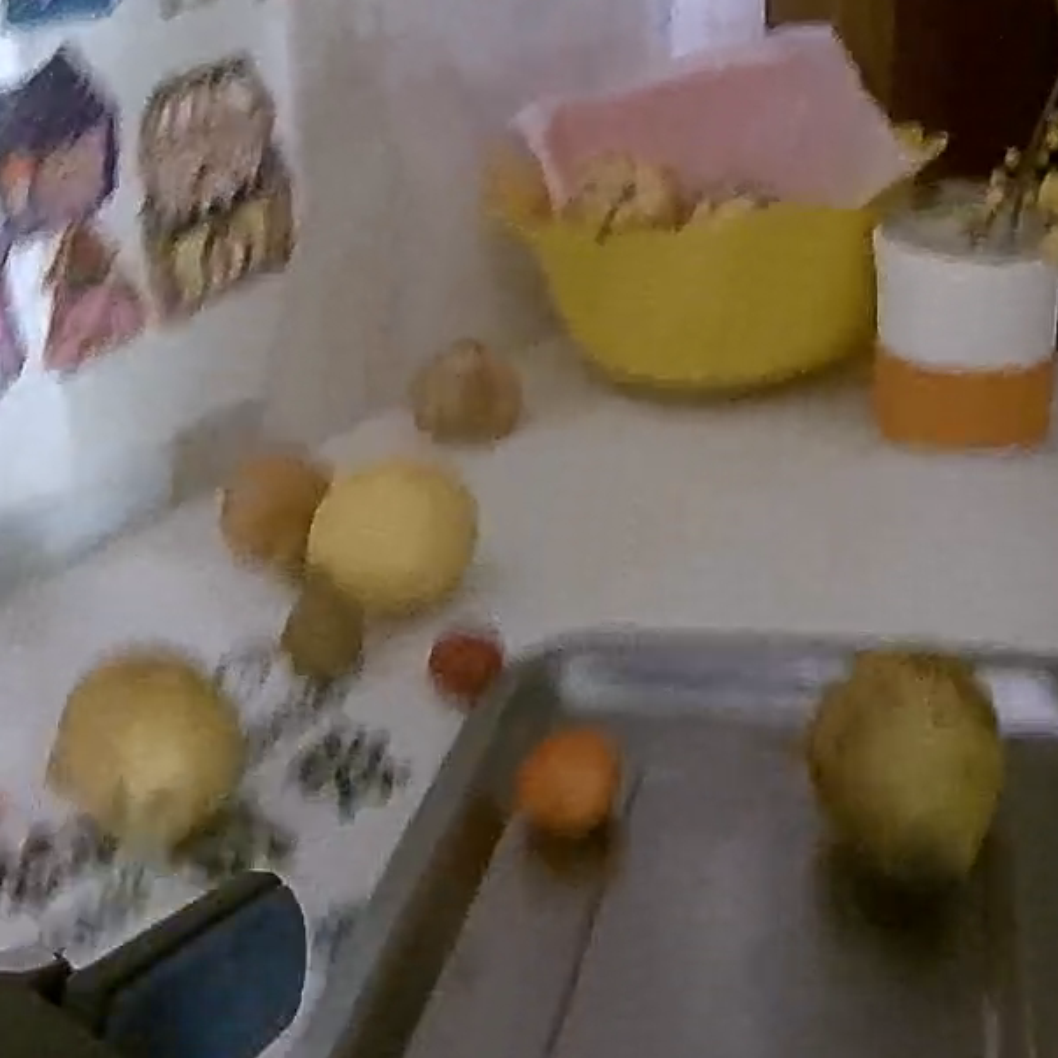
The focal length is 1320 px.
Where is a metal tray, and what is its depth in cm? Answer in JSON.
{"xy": [764, 1046], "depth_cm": 28.9}
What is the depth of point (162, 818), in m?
0.328
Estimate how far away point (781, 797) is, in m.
0.371
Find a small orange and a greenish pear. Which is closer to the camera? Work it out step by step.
Small orange: pixel (567, 778), depth ≈ 35.0 cm
Greenish pear: pixel (904, 786), depth ≈ 31.6 cm
Depths: 31.6 < 35.0
Answer: greenish pear
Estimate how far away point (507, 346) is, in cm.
68.2
